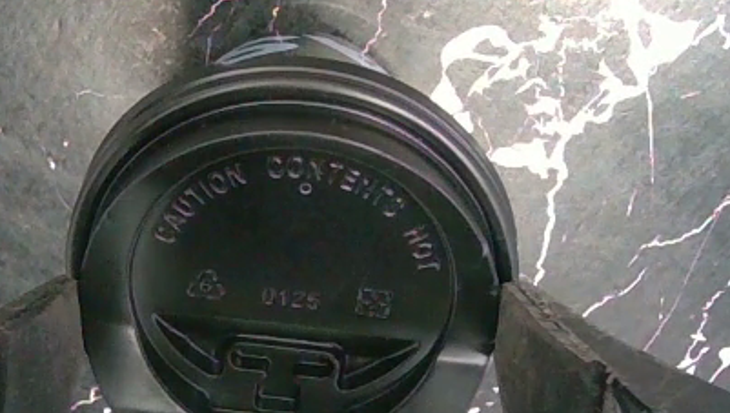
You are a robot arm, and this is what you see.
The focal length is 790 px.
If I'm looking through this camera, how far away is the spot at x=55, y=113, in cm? 23.5 cm
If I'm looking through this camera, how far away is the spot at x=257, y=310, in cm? 14.4 cm
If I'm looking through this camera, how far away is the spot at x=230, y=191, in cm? 13.3 cm
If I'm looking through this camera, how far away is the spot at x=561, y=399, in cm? 10.7 cm
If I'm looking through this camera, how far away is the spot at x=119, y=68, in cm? 23.0 cm
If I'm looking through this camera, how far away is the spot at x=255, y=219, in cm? 13.5 cm
